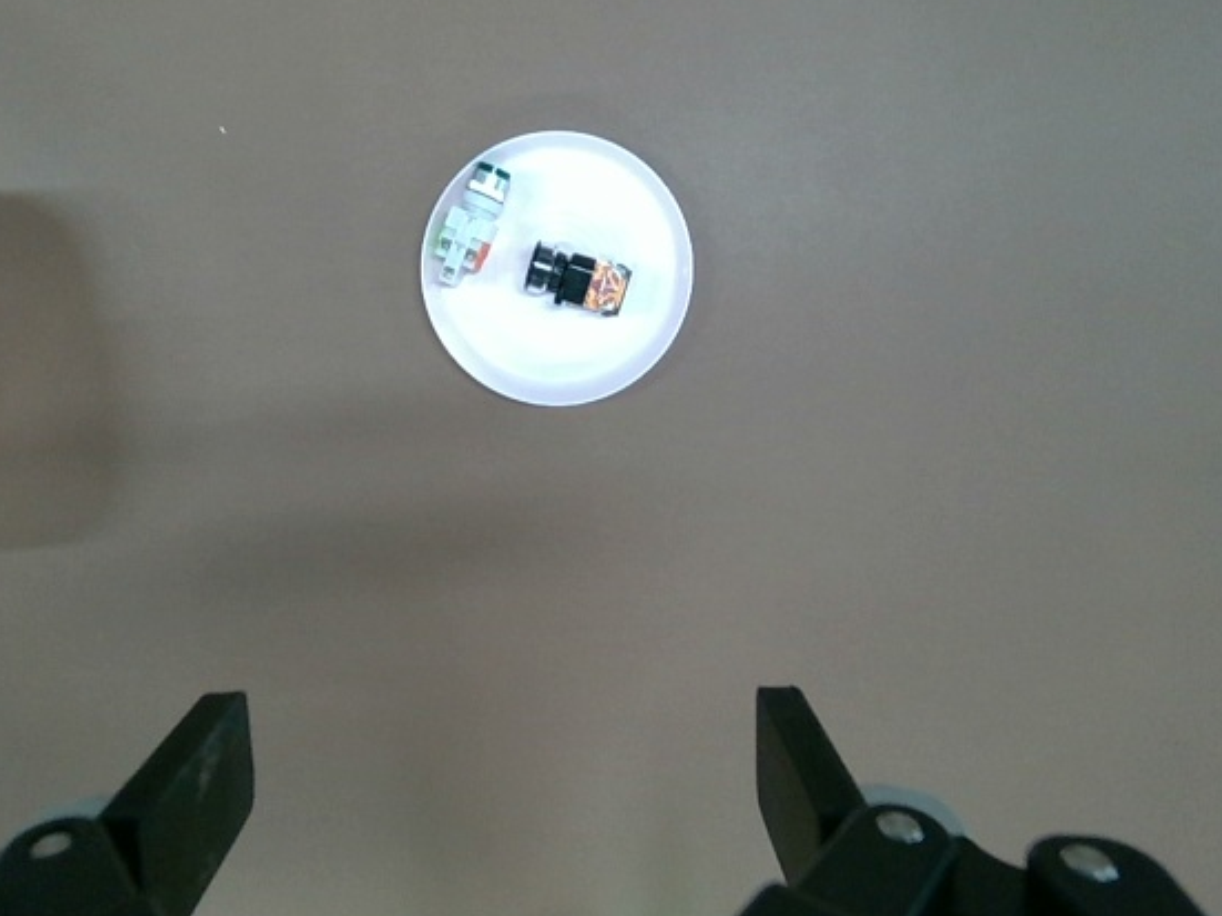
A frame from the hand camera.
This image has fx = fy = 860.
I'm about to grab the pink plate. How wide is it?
Somewhere near 18.4 centimetres.

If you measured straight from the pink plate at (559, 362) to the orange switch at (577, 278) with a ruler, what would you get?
Straight line: 6.6 centimetres.

